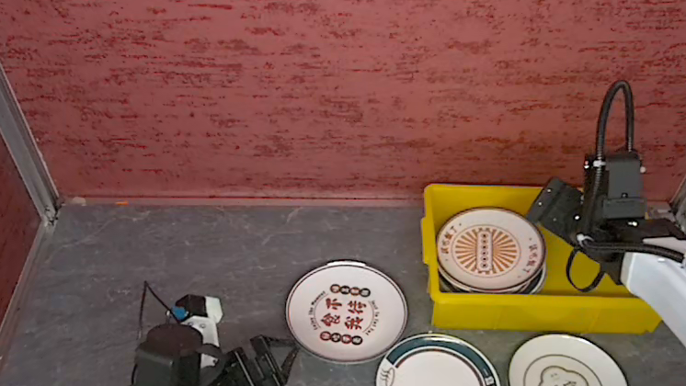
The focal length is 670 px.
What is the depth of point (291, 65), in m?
1.055
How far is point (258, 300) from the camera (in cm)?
110.4
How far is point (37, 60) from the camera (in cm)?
105.6
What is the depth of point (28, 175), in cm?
121.6
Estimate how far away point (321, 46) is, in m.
1.023
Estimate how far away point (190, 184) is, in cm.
124.9
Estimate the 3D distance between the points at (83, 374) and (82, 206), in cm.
38.1
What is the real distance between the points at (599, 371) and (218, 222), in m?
0.696
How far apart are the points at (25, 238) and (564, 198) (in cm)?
93.2
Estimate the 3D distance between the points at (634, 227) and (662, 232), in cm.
2.7
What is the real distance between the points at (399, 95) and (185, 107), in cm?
35.9
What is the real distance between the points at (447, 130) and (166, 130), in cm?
48.7
